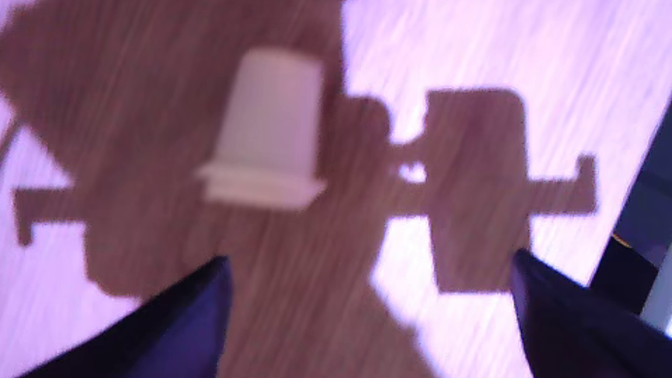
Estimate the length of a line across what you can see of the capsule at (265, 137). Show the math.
Real span ≈ 5.2 cm
Edge pixels: (257, 207), (276, 49)
Apparent span = √((276 - 257)² + (207 - 49)²) = 159 px
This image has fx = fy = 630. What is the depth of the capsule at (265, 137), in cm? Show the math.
Depth = focal length × real span / apparent span = 630 × 5.2 / 159 = 20.6 cm
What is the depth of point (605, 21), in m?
0.20
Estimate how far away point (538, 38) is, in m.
0.20
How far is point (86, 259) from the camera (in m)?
0.21
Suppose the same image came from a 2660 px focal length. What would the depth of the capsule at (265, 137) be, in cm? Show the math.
Depth = focal length × real span / apparent span = 2660 × 5.2 / 159 = 87.0 cm
